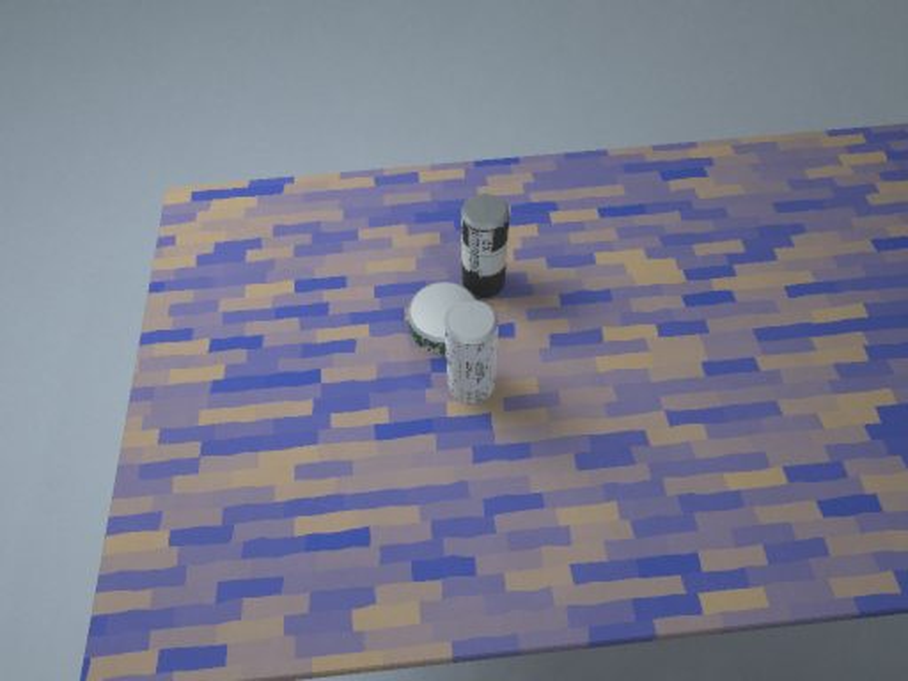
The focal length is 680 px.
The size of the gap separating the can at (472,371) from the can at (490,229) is 9 centimetres.
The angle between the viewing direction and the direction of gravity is 32 deg.
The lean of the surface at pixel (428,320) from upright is 90 deg.
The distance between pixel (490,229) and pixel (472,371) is 16 centimetres.
